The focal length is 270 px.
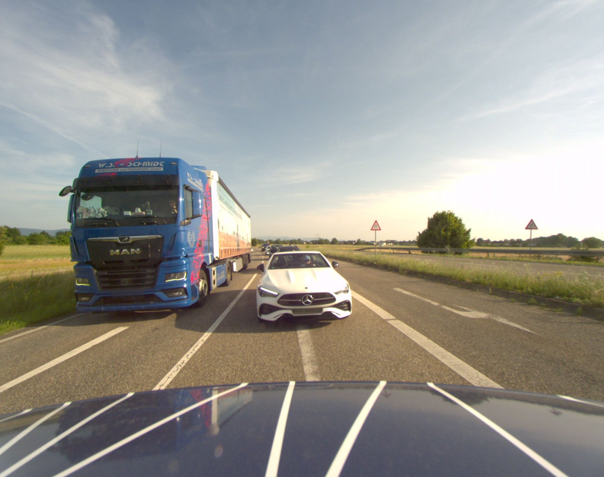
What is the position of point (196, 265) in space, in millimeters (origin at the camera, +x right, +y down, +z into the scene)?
(-2558, 646, 6331)

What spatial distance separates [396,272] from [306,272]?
8.00 metres

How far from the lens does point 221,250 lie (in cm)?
903

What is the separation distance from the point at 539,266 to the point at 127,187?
19.1 metres

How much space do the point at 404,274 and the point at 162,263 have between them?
34.3 feet

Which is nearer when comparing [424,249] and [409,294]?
[409,294]

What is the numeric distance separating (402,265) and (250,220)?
40.2ft

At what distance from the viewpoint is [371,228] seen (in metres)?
18.5

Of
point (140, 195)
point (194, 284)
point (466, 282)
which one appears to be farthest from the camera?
point (466, 282)

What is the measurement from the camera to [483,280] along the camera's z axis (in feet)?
30.0

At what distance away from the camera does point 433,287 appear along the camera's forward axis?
9.53 m

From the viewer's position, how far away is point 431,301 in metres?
7.39

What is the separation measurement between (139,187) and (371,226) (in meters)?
15.5

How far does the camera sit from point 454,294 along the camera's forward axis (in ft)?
27.3

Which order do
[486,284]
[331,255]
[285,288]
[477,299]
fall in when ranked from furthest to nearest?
[331,255] → [486,284] → [477,299] → [285,288]

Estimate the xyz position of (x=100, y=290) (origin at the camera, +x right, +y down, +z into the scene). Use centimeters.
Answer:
(-420, 108, 538)

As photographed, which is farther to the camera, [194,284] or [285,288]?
[194,284]

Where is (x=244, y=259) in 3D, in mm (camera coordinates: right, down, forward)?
(-3702, 1357, 16743)

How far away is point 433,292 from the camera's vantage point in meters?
8.72

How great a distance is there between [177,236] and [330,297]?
3.39 metres

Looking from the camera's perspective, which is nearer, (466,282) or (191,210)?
(191,210)

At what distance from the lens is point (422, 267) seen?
12.8m

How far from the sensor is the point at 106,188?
5606 mm
